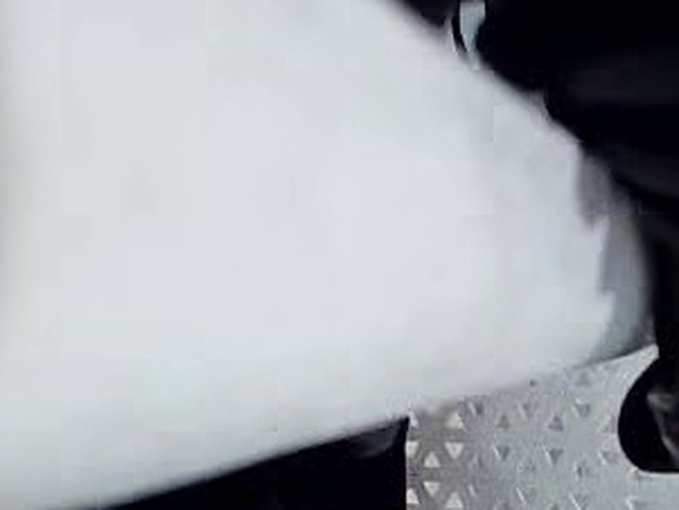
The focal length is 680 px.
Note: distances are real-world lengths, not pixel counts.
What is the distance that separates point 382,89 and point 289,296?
2.2 cm

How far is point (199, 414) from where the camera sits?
0.214 ft

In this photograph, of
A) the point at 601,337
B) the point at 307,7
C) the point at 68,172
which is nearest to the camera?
the point at 68,172

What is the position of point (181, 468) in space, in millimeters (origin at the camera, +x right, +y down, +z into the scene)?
(-17, 23, 71)

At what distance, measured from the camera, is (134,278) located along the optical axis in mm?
44

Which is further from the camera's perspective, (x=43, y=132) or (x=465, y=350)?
(x=465, y=350)

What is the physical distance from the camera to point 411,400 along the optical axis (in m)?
0.08

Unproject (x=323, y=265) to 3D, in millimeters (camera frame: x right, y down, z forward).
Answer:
(-2, 1, 66)

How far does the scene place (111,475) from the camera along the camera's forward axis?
0.06 metres

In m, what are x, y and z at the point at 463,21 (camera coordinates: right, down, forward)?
(0.012, -0.022, 0.069)

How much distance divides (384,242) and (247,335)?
0.02m

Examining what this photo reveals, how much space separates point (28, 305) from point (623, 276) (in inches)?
2.44

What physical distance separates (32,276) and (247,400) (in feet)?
0.10

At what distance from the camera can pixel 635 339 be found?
0.314ft

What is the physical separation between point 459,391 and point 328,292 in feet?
0.08

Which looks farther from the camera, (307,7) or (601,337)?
(601,337)

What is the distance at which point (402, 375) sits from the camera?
2.76 inches

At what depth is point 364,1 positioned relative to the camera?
6.9cm

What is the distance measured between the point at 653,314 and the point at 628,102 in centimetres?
3.6

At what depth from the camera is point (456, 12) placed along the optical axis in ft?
0.23

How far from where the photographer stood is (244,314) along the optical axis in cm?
6.3

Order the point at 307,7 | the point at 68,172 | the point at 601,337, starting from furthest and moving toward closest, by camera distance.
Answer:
1. the point at 601,337
2. the point at 307,7
3. the point at 68,172
